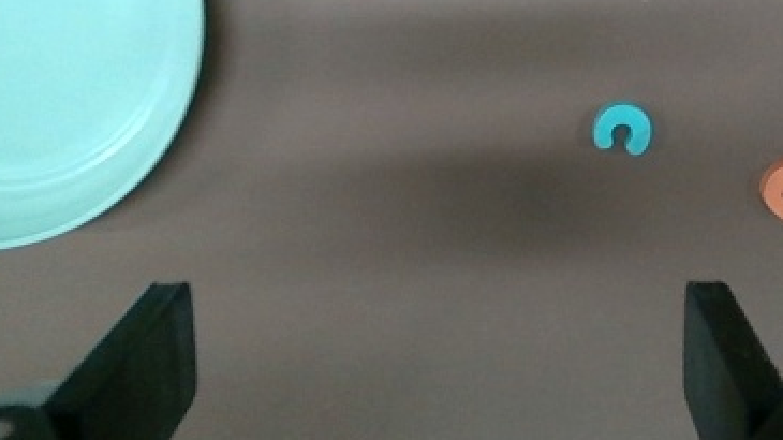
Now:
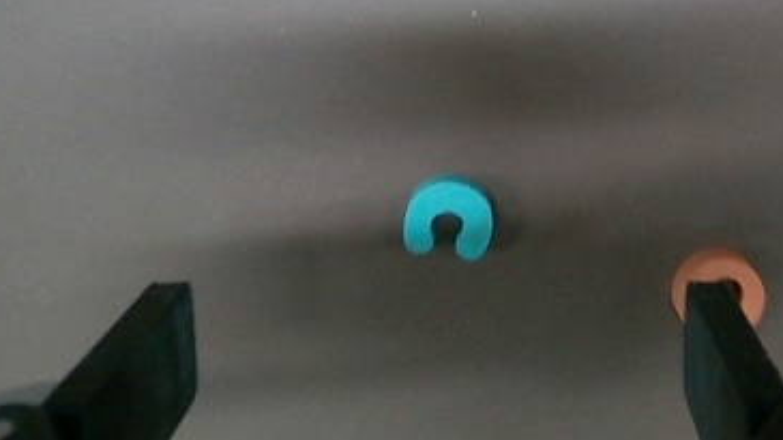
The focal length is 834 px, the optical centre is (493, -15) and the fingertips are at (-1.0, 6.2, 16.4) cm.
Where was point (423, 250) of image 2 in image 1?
[605, 146]
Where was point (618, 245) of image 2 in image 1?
[729, 152]
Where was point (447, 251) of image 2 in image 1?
[620, 149]
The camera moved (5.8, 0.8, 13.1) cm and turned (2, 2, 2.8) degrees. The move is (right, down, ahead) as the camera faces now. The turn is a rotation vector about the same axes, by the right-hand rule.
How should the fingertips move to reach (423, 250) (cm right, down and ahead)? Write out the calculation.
Match in image 1: (605, 146)
Lens distortion: small
With the camera's turn undone = (605, 146) rotated by (-2, -2, -2.8) degrees = (585, 171)
Disparity in x = 585 - 423 = 162 px
Pixels from centre = 585 - 493 = 92 px
Depth = (focal length × move right - pixels from centre × move ahead) / disparity = (834 × 5.8 - 92 × 13.1) / 162 = (4837.2 - 1205.2) / 162 = 3632 / 162 = 22.4 cm
Right of the camera = (x - centre x) × depth / focal length = (423 - 493) × 22.4 / 834 = -1.9 cm
Down from the camera = (y - centre y) × depth / focal length = (250 - (-15)) × 22.4 / 834 = 7.1 cm
Offset = (right, down, depth) - fingertips = (-1.9, 7.1, 22.4) - (-1.0, 6.2, 16.4) = (-0.9, 0.9, 6.0) cm
Would the fingertips close on that exact spot? no
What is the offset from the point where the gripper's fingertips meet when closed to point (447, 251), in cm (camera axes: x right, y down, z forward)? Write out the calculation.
Match in image 1: (620, 149)
Lens distortion: small
With the camera's turn undone = (620, 149) rotated by (-2, -2, -2.8) degrees = (600, 173)
Disparity in x = 600 - 447 = 153 px
Pixels from centre = 600 - 493 = 107 px
Depth = (focal length × move right - pixels from centre × move ahead) / disparity = (834 × 5.8 - 107 × 13.1) / 153 = (4837.2 - 1401.7) / 153 = 3435.5 / 153 = 22.5 cm
Right of the camera = (x - centre x) × depth / focal length = (447 - 493) × 22.5 / 834 = -1.2 cm
Down from the camera = (y - centre y) × depth / focal length = (251 - (-15)) × 22.5 / 834 = 7.2 cm
Offset = (right, down, depth) - fingertips = (-1.2, 7.2, 22.5) - (-1.0, 6.2, 16.4) = (-0.2, 1.0, 6.1) cm
Would the fingertips close on that exact spot? no
